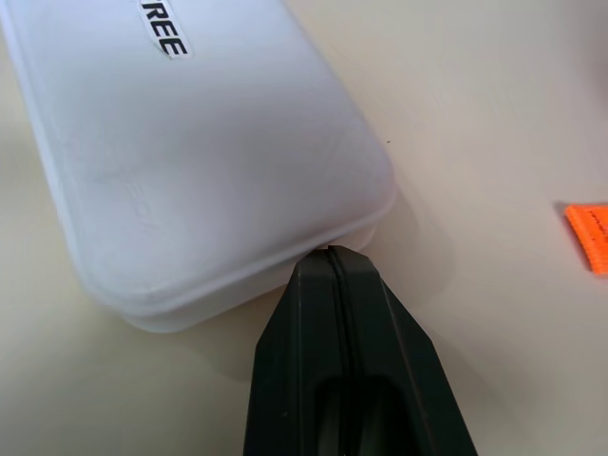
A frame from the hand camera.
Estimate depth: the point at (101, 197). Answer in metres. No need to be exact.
About 0.08 metres from the camera.
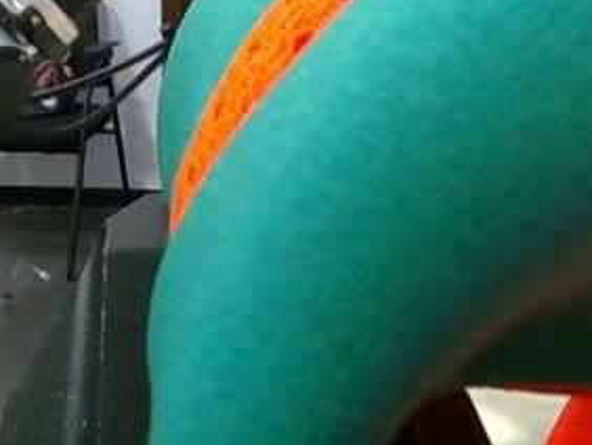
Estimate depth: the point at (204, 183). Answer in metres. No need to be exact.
About 0.06 metres from the camera.
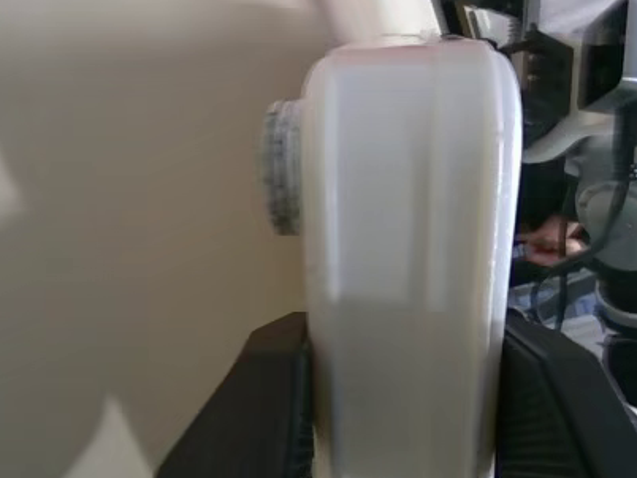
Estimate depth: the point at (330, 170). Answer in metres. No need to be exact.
About 0.08 metres from the camera.
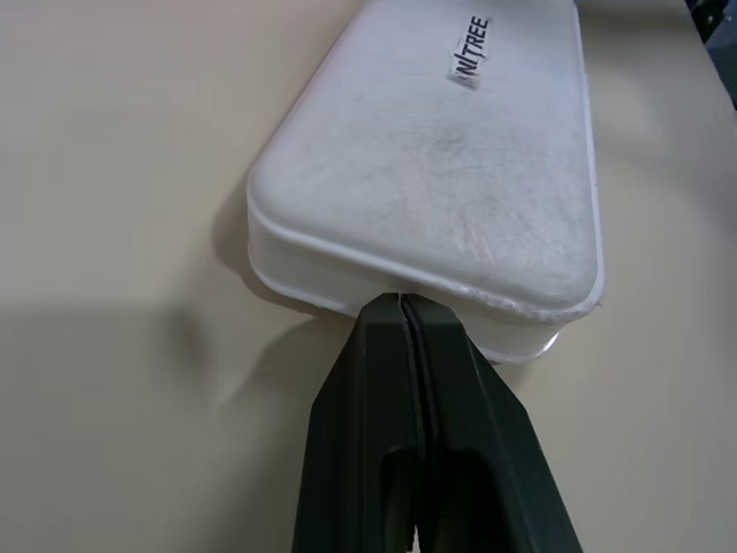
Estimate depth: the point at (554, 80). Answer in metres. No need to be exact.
About 0.14 metres from the camera.
